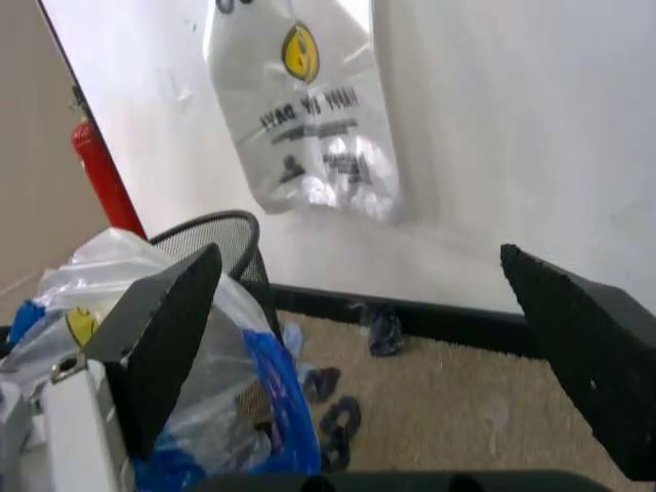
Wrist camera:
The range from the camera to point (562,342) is 92 millimetres.
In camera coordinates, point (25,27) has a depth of 1845 millimetres.
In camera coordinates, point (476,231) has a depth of 428 millimetres.
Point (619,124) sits 309 millimetres from the camera.
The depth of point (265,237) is 685 millimetres.
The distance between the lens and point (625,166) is 319 millimetres.
